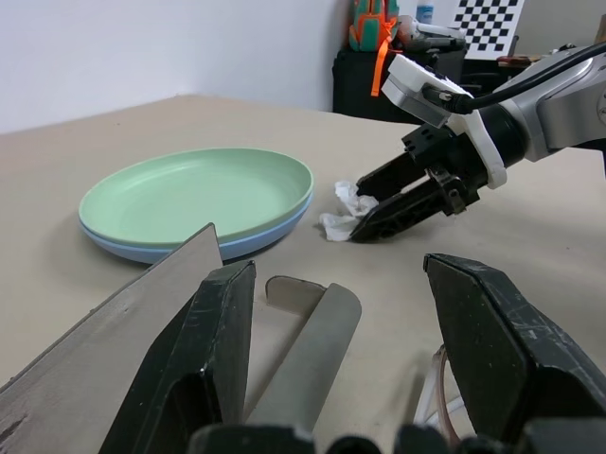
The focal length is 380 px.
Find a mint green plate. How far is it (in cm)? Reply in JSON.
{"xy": [158, 200], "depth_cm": 35.7}
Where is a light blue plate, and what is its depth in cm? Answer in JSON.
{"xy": [239, 248], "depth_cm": 26.3}
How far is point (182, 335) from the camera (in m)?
0.067
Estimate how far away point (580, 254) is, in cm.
28.4
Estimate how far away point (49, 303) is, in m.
0.239
